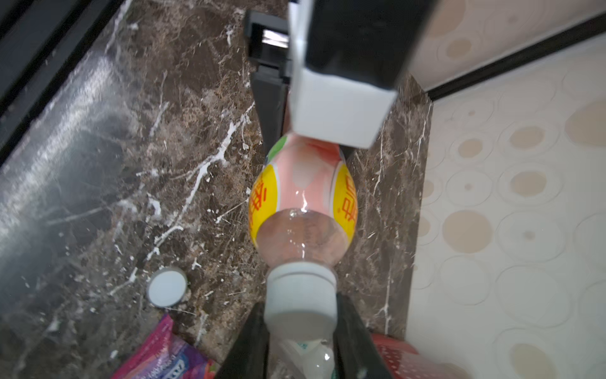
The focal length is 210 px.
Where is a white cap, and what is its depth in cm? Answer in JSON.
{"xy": [300, 316], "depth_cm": 8.1}
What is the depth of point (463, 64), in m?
0.639
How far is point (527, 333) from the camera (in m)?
0.402
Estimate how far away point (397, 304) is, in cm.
51.2
